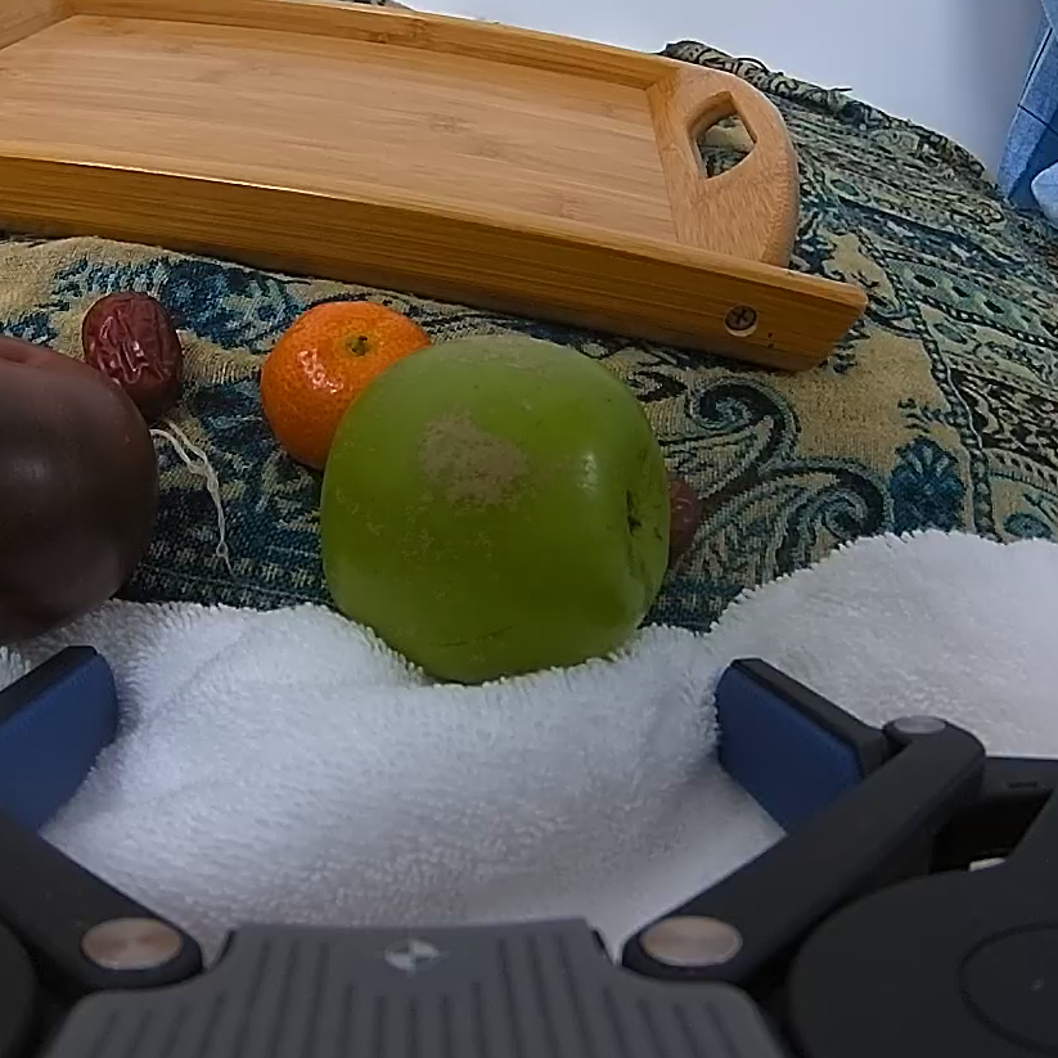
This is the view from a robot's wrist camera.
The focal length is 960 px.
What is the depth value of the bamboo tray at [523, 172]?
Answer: About 31.1 centimetres.
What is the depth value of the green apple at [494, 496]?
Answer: About 13.6 centimetres.
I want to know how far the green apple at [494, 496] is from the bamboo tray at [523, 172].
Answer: Approximately 20.2 centimetres.
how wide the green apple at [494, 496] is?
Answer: It measures about 5.5 centimetres.
